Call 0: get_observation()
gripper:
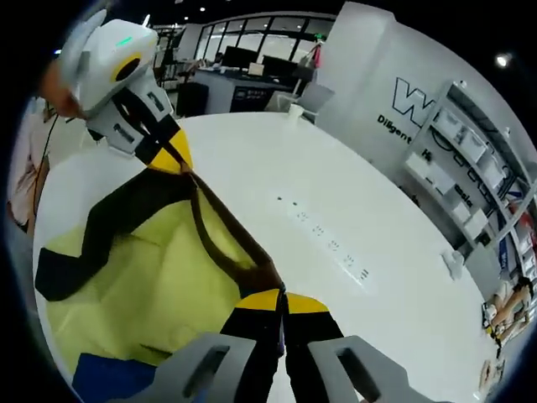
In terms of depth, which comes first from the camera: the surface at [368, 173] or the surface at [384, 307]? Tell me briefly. The surface at [384, 307].
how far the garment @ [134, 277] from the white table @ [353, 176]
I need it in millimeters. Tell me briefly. About 623mm apart.
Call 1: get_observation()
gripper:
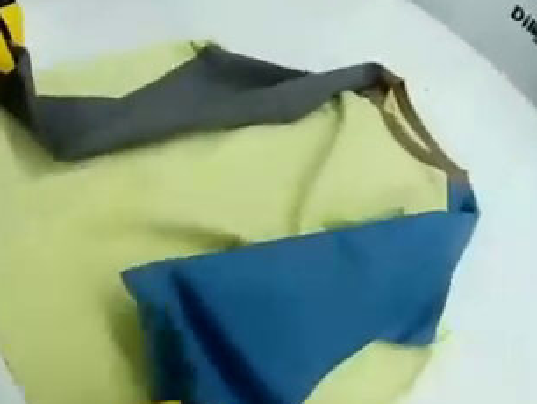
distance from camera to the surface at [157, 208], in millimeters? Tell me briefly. Depth: 212mm.
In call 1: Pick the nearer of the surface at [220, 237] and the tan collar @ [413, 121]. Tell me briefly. the surface at [220, 237]
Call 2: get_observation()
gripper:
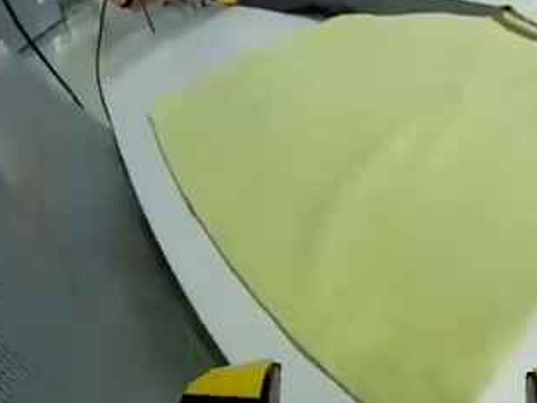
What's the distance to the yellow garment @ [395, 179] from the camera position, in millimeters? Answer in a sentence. The camera is 215mm from the yellow garment @ [395, 179].
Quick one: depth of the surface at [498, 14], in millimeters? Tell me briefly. 345mm or so.
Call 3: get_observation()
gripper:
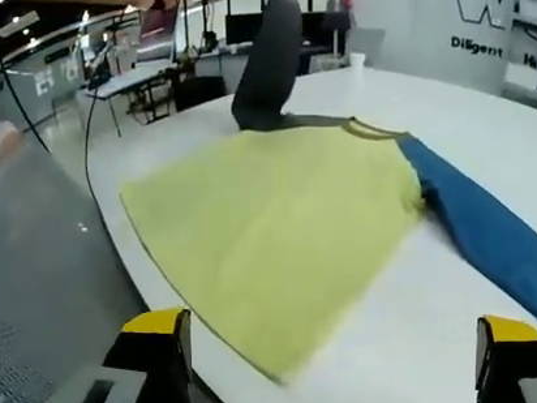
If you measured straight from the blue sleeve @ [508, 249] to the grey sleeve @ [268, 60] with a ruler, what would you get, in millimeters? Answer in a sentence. It's about 429mm.
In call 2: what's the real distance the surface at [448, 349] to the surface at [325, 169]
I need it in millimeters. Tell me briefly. About 138mm.
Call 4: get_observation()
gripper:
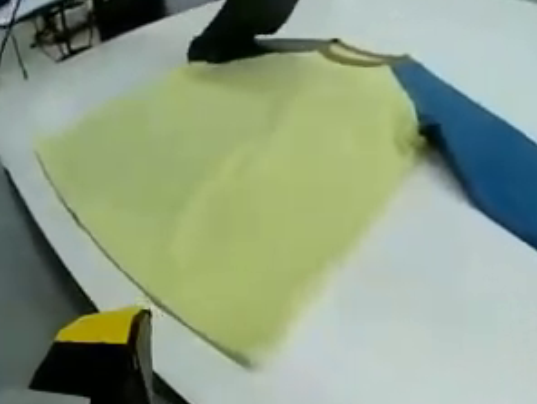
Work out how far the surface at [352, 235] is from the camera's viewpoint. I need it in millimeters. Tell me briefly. Depth: 262mm.
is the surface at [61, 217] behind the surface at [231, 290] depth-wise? Yes.
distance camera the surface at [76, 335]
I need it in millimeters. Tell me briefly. Maybe 93mm.
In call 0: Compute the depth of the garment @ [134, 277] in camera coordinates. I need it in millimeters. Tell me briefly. Somewhere near 156mm.
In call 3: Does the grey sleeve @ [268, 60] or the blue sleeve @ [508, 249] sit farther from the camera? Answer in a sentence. The grey sleeve is further.
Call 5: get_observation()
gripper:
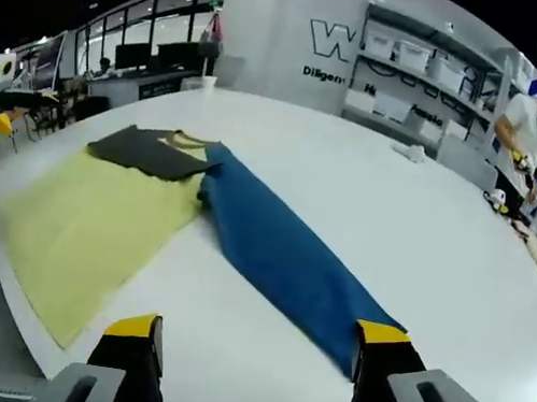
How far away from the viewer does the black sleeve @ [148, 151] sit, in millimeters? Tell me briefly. Depth: 399mm.
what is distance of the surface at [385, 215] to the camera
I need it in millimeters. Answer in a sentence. The surface at [385, 215] sits about 368mm away.
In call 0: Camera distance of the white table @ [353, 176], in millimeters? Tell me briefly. Approximately 559mm.
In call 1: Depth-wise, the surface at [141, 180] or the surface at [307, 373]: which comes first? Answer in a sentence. It looks like the surface at [307, 373] is nearer.
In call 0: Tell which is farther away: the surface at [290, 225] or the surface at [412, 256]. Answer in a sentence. It's the surface at [412, 256].
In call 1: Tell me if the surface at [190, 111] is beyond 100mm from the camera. Yes.
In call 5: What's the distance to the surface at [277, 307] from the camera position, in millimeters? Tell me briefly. About 197mm.
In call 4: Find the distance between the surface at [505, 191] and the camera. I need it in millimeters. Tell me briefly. 267mm, roughly.
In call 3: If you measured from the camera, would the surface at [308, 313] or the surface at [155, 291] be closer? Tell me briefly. The surface at [308, 313], by the look of it.
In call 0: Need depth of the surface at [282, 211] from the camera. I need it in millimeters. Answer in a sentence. That's 340mm.
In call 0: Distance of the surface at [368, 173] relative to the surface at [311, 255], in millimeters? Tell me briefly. Approximately 519mm.
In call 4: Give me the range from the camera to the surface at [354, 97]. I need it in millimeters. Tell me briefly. Looks like 397mm.
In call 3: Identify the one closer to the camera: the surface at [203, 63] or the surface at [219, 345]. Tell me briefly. The surface at [219, 345], by the look of it.
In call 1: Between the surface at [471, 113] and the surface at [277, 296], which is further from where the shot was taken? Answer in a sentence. The farther one is the surface at [471, 113].
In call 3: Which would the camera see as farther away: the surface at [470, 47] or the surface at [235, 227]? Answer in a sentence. The surface at [470, 47] is farther.
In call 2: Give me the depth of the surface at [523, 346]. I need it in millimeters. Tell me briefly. Estimated at 127mm.
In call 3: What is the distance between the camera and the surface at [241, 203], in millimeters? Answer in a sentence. I'd say 334mm.
